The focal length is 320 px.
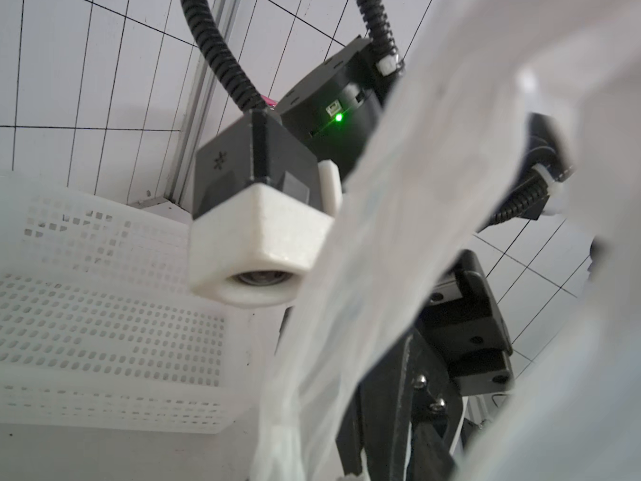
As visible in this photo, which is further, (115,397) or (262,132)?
(115,397)

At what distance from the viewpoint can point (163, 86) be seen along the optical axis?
618 mm

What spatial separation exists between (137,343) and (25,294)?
13.0cm

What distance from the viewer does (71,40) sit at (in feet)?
1.460

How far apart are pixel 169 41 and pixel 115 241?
35.4 centimetres

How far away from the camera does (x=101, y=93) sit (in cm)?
51.3

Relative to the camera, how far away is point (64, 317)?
38.6 centimetres

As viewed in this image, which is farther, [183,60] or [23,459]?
[183,60]

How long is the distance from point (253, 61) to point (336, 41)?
0.556ft

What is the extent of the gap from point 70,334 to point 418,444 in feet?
1.382

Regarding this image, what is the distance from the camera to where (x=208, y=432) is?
0.342 m

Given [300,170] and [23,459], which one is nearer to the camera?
[300,170]

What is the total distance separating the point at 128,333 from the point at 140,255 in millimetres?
104

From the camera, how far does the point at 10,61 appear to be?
398 mm

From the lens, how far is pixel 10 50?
0.393 meters

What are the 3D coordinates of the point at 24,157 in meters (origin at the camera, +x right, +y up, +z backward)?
(-0.384, 0.100, -0.452)

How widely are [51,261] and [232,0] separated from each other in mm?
526

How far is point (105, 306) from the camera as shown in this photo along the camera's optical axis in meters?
0.422

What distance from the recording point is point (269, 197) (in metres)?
0.085

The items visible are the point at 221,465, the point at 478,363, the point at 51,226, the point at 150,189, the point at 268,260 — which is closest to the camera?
the point at 268,260

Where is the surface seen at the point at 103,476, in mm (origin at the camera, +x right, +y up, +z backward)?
(-185, -189, -278)

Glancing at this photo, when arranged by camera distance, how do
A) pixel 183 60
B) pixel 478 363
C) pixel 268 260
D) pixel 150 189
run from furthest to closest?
pixel 150 189 → pixel 183 60 → pixel 478 363 → pixel 268 260

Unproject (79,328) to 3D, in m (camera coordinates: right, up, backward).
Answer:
(-0.273, -0.096, -0.381)
